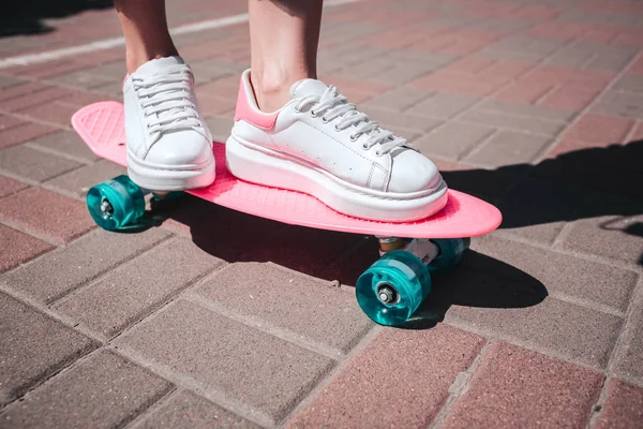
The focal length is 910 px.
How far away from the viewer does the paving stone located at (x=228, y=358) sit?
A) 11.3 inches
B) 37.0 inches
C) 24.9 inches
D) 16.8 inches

B

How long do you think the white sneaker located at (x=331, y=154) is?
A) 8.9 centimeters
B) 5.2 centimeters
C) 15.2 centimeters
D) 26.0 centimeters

D

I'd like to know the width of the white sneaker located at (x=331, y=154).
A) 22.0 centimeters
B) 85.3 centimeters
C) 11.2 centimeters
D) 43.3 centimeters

C

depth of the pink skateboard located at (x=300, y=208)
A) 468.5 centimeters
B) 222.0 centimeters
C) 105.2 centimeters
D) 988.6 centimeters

C

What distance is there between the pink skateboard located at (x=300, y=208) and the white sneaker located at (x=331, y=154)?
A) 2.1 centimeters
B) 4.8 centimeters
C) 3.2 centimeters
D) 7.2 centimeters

D

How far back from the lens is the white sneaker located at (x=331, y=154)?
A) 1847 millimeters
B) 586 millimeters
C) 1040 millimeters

C

